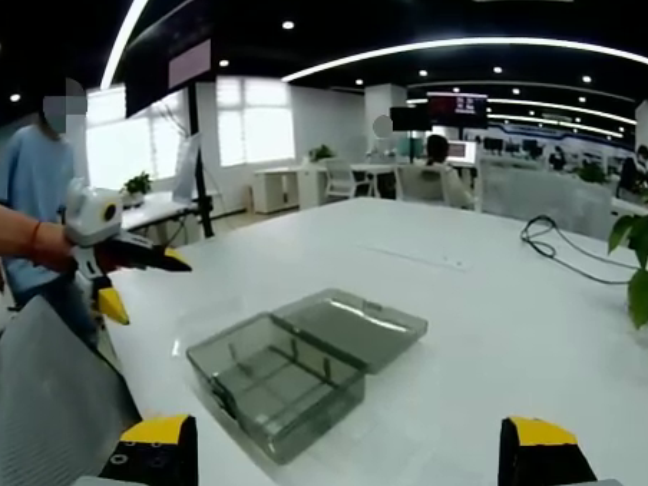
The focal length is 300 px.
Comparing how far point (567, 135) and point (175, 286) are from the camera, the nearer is point (175, 286).
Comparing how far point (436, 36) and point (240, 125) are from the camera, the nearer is point (436, 36).
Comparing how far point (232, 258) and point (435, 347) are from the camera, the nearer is point (435, 347).
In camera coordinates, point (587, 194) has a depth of 0.803 meters.
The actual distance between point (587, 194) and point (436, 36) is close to 3.757 meters.
